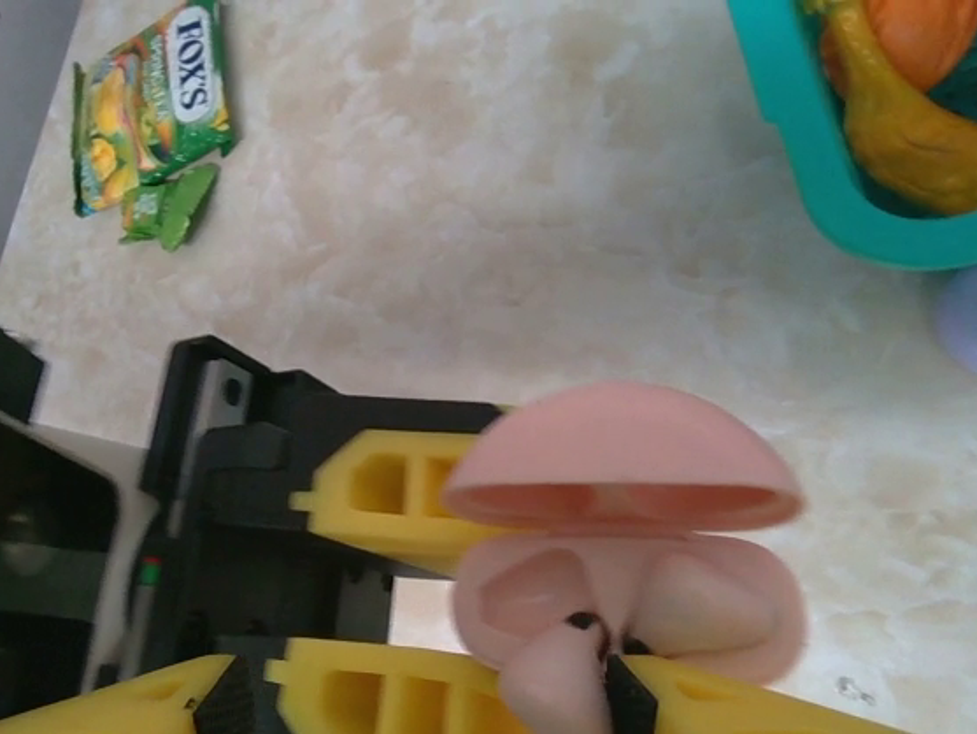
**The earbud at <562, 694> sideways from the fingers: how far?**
1.7 centimetres right.

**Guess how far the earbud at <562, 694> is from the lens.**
8.8 centimetres.

